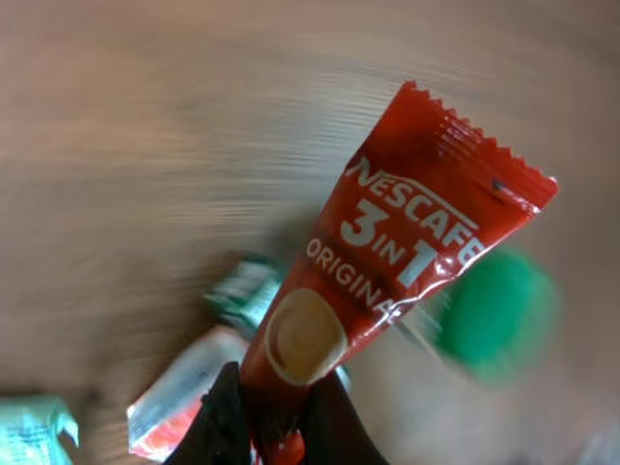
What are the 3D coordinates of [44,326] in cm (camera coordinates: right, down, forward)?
(-11.7, 4.1, 17.6)

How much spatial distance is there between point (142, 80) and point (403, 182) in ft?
0.501

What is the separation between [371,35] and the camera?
0.800 feet

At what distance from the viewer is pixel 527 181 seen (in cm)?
6.6

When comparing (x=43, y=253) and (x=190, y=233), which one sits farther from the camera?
(x=190, y=233)

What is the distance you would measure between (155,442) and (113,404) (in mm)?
30

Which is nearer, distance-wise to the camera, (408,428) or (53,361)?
(53,361)

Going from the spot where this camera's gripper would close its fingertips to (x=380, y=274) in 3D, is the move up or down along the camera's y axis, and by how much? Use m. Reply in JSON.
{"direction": "up", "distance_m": 0.027}

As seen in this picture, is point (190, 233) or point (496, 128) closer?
point (190, 233)

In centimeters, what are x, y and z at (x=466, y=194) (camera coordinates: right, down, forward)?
(2.4, -0.6, 6.6)

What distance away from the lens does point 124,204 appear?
185 millimetres

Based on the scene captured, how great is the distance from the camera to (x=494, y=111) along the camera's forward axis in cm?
32.6

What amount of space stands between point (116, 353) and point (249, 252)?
83 millimetres

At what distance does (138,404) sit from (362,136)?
194 mm

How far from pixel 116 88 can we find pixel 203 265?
0.303 ft

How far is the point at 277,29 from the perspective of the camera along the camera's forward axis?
0.209 metres

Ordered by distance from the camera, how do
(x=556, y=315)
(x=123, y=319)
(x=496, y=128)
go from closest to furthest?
(x=123, y=319), (x=496, y=128), (x=556, y=315)

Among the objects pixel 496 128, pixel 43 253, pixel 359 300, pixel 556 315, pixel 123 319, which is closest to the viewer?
pixel 359 300

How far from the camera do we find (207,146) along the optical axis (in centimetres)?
20.2

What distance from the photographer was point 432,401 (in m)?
0.366

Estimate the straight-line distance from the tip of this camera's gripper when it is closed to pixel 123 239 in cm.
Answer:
12.5

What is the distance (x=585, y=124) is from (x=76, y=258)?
44.7 centimetres

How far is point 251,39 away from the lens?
0.666ft

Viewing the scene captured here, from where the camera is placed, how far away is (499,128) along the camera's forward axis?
1.098ft

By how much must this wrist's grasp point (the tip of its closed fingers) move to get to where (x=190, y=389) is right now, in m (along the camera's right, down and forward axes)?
(-0.049, 0.041, 0.101)

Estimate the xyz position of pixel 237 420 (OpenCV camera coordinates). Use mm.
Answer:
(-12, 30, 67)

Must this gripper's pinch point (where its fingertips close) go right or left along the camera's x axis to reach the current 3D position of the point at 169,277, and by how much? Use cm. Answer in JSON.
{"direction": "left", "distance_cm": 6.2}
